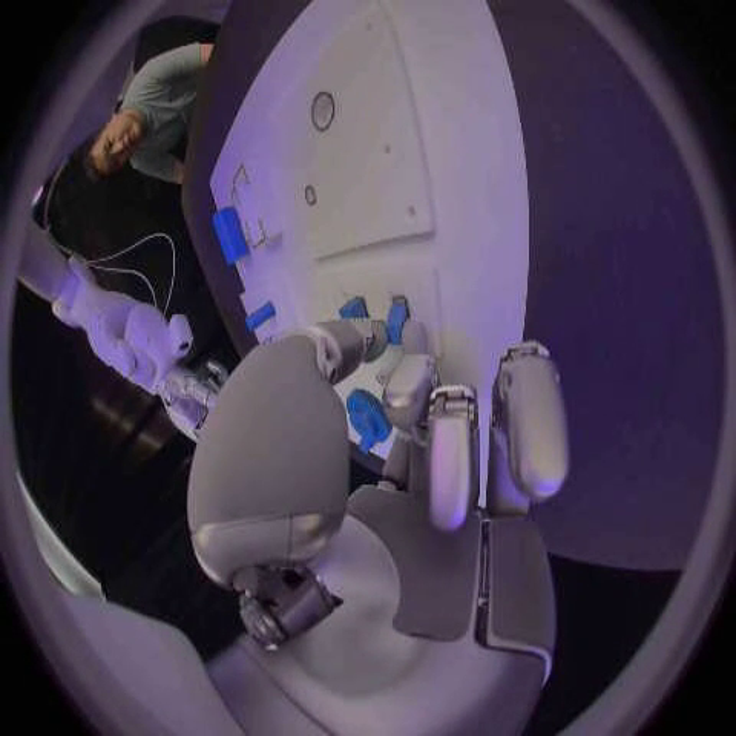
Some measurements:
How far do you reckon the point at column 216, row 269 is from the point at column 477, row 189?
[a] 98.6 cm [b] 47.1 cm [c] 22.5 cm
b
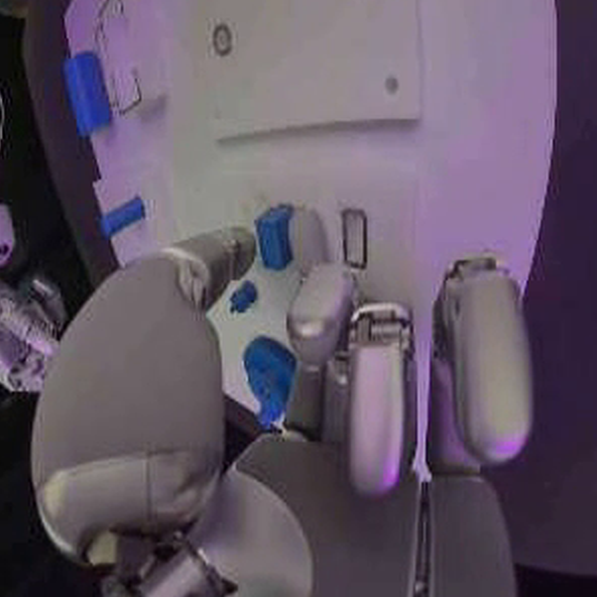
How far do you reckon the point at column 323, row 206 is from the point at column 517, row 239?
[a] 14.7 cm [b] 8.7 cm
b
